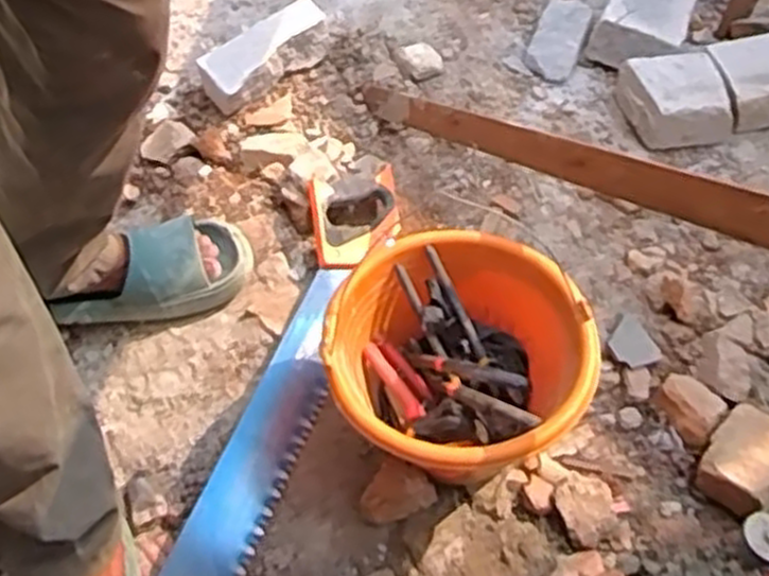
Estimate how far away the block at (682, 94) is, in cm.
123.1
